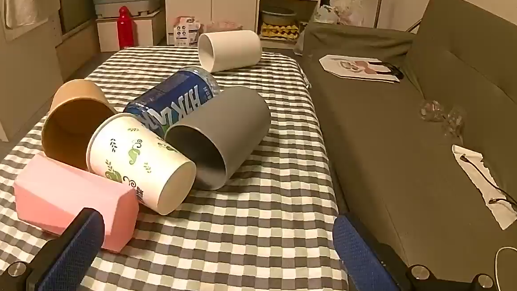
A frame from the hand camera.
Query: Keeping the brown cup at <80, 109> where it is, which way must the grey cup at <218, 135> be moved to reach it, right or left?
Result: left
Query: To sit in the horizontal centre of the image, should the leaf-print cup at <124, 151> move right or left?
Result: right
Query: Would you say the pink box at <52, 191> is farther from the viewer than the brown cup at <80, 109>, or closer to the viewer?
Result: closer
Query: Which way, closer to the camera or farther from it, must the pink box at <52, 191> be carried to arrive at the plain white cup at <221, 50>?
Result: farther
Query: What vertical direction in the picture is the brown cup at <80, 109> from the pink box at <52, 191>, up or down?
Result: up
